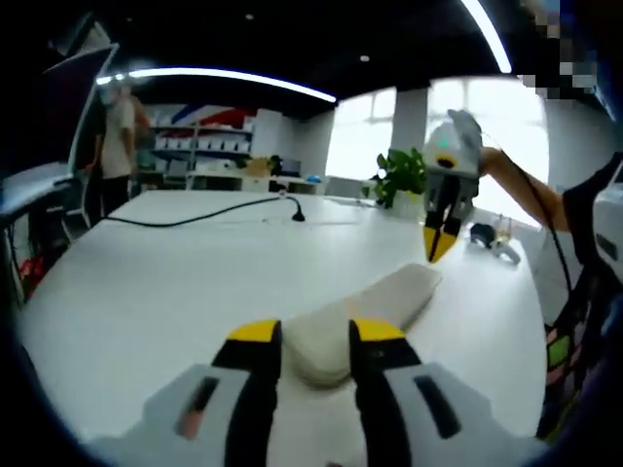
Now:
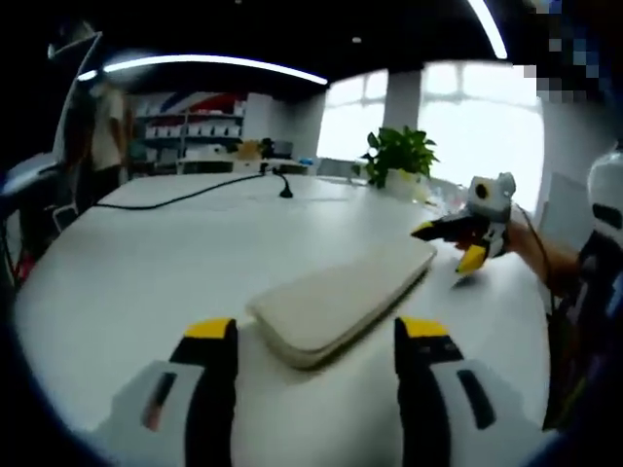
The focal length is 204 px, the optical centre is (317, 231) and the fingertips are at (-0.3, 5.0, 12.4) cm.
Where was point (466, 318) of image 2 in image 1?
[470, 340]
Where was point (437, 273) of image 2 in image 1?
[444, 298]
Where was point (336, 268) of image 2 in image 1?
[351, 297]
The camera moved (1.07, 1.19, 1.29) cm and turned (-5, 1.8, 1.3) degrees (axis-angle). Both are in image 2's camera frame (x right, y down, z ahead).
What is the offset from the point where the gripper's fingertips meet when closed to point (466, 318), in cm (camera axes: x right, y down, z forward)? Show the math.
In image 1: (470, 340)
Lens distortion: too large to triangulate
Estimated depth ≈ 14.5 cm
Right of the camera ≈ 14.6 cm
Down from the camera ≈ 8.5 cm
From the fingertips = (right, down, depth) − fingertips = (14.6, 8.5, 14.5) − (-0.3, 5.0, 12.4) = (14.9, 3.5, 2.1) cm
Between the fingers? no
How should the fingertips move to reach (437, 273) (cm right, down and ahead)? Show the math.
In image 1: (444, 298)
Lens distortion: too large to triangulate
Estimated depth ≈ 22.8 cm
Right of the camera ≈ 15.7 cm
Down from the camera ≈ 5.5 cm
From the fingertips = (right, down, depth) − fingertips = (15.7, 5.5, 22.8) − (-0.3, 5.0, 12.4) = (16.0, 0.5, 10.4) cm
Between the fingers? no
